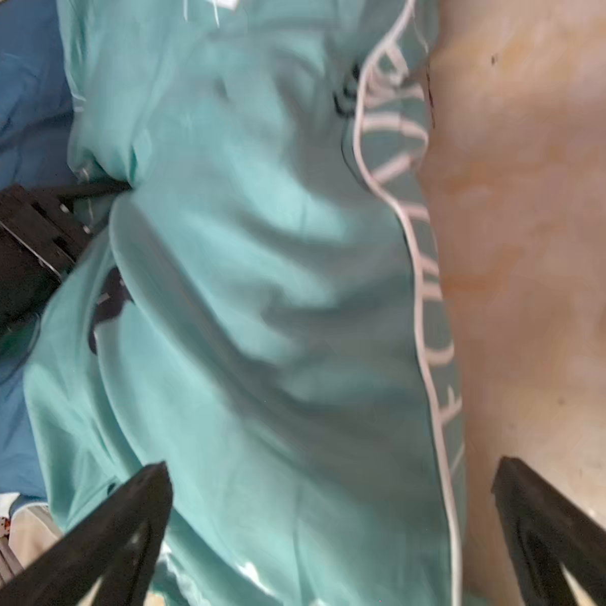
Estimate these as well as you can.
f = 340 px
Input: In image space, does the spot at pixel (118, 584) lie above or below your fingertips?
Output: below
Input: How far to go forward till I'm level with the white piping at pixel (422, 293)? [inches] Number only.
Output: 1.6
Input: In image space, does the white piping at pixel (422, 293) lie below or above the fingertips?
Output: above
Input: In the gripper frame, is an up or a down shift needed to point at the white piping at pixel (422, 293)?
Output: up
